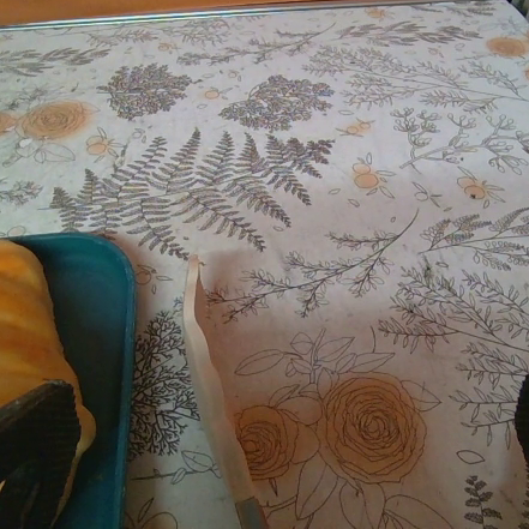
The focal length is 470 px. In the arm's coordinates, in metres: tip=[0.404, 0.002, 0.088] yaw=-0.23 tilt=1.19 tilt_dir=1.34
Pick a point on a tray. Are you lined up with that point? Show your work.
Tray: at (89, 274)
Spot straight below the gripper: (298, 497)
Error right in the picture ≈ -0.091 m
Error up in the picture ≈ 0.087 m
Picture right, in the arm's axes = (cos(yaw), sin(yaw)) = (cos(-0.23), sin(-0.23)) = (0.974, -0.228)
Picture up, in the arm's axes = (-sin(yaw), cos(yaw)) = (0.228, 0.974)
Move = error right × picture right + error up × picture up = -0.091 × (0.974, -0.228) + 0.087 × (0.228, 0.974) = (-0.069, 0.105) m
New position = tip + move = (0.404, 0.002) + (-0.069, 0.105) = (0.335, 0.107) m
Distance to move = √((-0.069)² + 0.105²) = 0.126 m
Lined up (within 0.02 m)? 0.126 ≥ 0.02, so no
